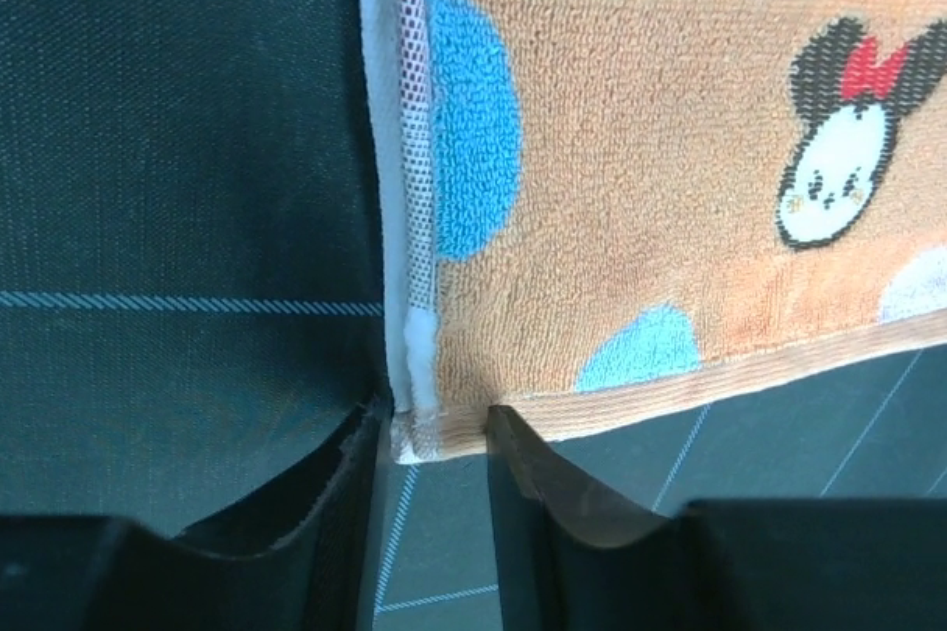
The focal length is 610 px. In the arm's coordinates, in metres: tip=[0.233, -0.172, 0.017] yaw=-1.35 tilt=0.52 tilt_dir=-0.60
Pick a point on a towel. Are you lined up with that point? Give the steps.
Towel: at (664, 178)
Going straight down, the gripper lands at: (435, 417)
Offset right in the picture ≈ 0.056 m
Offset up in the picture ≈ 0.053 m
Picture right, in the arm's axes = (cos(yaw), sin(yaw)) = (cos(-1.35), sin(-1.35)) = (0.219, -0.976)
Picture up, in the arm's axes = (-sin(yaw), cos(yaw)) = (0.976, 0.219)
Move = offset right * picture right + offset up * picture up = 0.056 * (0.219, -0.976) + 0.053 * (0.976, 0.219) = (0.064, -0.043) m
Target = tip + move = (0.233, -0.172) + (0.064, -0.043) = (0.297, -0.215) m
Length of the move = sqrt(0.064^2 + (-0.043)^2) = 0.077 m
Lined up (within 0.02 m)? 0.077 >= 0.02, so no
